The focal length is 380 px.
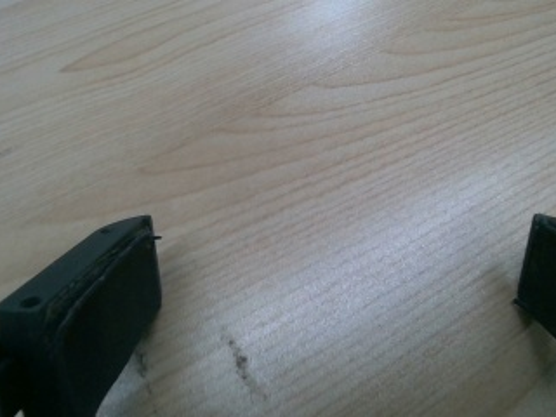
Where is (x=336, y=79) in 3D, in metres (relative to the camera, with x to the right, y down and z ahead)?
(0.020, -0.044, 0.128)

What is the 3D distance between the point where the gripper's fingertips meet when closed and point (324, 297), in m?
0.023

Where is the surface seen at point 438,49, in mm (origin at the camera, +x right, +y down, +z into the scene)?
(58, -57, 132)

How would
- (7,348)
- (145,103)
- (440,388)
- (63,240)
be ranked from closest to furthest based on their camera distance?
1. (7,348)
2. (440,388)
3. (63,240)
4. (145,103)

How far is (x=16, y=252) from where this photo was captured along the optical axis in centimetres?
10.7

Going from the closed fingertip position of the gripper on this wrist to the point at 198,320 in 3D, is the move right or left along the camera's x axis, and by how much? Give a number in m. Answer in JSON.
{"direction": "left", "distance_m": 0.035}

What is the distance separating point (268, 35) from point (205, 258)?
8.7cm

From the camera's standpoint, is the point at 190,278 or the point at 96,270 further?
the point at 190,278

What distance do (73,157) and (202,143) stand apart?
0.131 feet

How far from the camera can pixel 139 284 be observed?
0.256ft

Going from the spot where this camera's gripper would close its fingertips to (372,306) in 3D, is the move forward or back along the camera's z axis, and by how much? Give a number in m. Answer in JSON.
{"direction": "back", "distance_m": 0.019}

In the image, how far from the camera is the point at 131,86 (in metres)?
0.132

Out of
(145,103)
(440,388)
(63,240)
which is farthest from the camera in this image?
(145,103)

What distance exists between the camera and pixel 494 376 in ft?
0.279

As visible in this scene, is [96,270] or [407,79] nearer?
[96,270]

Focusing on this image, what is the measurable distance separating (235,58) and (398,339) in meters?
0.106

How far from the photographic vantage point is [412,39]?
13.5 centimetres

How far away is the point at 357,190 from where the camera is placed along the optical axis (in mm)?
109

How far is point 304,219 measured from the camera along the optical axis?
0.106 m

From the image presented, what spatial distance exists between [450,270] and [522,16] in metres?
0.109

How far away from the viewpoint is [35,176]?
0.117m

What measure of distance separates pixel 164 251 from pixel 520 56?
0.447 feet

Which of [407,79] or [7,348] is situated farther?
[407,79]

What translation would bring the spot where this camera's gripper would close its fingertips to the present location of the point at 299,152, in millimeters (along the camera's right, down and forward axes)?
(-9, -25, 3)

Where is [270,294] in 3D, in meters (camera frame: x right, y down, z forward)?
(-0.002, 0.022, 0.097)

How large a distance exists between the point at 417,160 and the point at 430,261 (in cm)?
3.2

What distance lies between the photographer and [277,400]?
0.283ft
